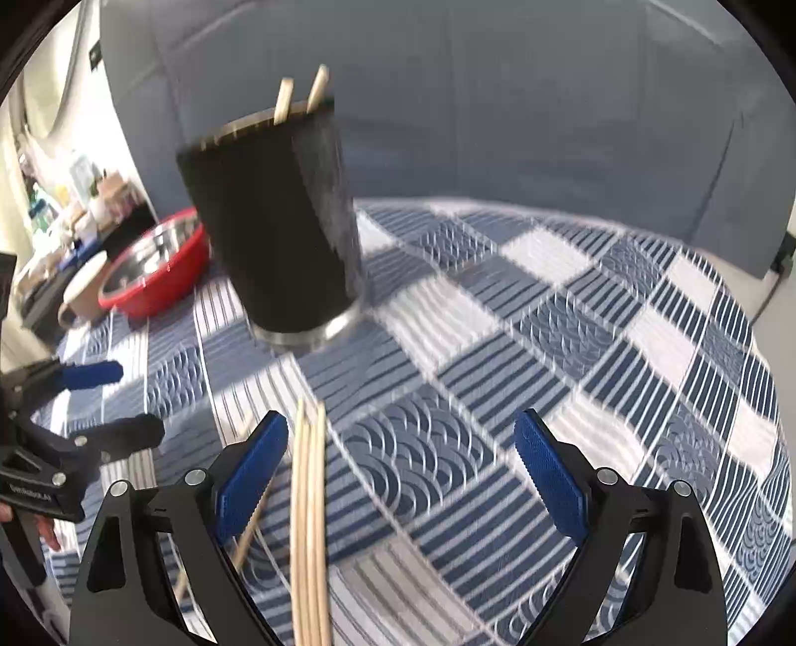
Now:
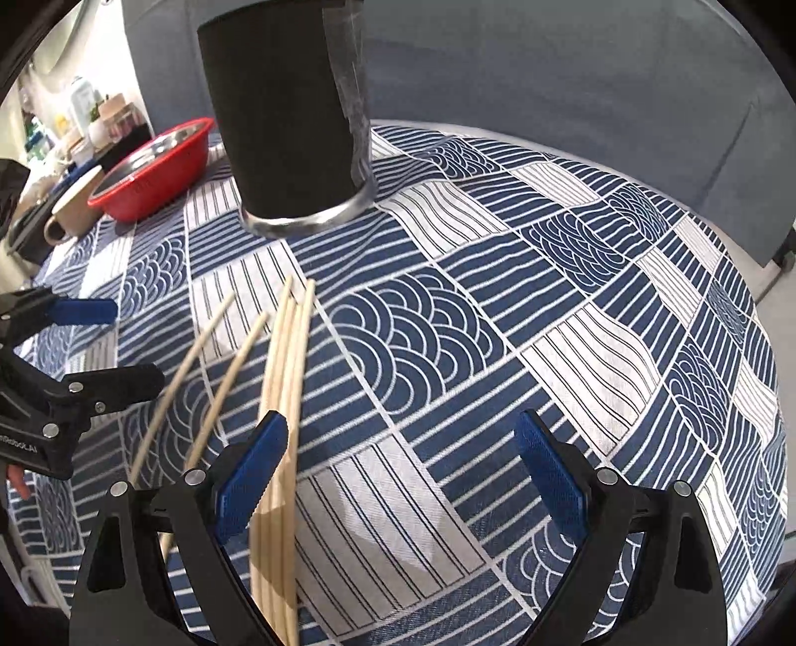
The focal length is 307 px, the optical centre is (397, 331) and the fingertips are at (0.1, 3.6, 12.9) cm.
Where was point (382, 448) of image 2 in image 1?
[395, 548]
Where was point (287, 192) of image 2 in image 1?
[288, 308]
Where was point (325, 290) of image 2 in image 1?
[334, 413]
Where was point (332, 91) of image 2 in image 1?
[314, 220]
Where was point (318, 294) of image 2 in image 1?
[329, 417]
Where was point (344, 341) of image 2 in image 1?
[355, 462]
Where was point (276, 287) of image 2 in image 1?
[291, 410]
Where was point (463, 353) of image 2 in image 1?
[457, 464]
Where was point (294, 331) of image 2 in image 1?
[312, 452]
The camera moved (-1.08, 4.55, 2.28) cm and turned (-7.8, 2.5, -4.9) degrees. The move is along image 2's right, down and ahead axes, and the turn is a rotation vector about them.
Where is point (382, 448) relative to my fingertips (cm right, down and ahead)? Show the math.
In image 1: (395, 548)
Lens distortion: too large to triangulate
Estimated depth: about 12.4 cm
Right of the camera: about -0.6 cm
Down from the camera: about 5.0 cm
From the fingertips = (right, down, depth) - fingertips = (-0.6, 5.0, 12.4) - (0.1, 3.6, 12.9) = (-0.7, 1.4, -0.5) cm
Would closing now pinch that exact spot? maybe
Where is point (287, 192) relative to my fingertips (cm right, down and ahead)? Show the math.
In image 1: (288, 308)
Lens distortion: too large to triangulate
Estimated depth: about 17.7 cm
Right of the camera: about -7.2 cm
Down from the camera: about -9.1 cm
From the fingertips = (right, down, depth) - fingertips = (-7.2, -9.1, 17.7) - (0.1, 3.6, 12.9) = (-7.3, -12.7, 4.8) cm
Would closing now pinch that exact spot? no
